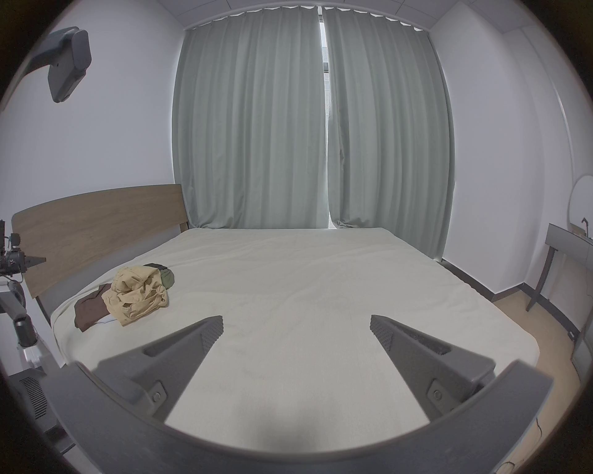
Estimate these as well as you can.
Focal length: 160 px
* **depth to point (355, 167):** 1256mm
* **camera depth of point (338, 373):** 273mm
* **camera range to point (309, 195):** 1406mm
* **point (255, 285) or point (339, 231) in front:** point (255, 285)
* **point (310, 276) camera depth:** 672mm
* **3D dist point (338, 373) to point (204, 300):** 495mm
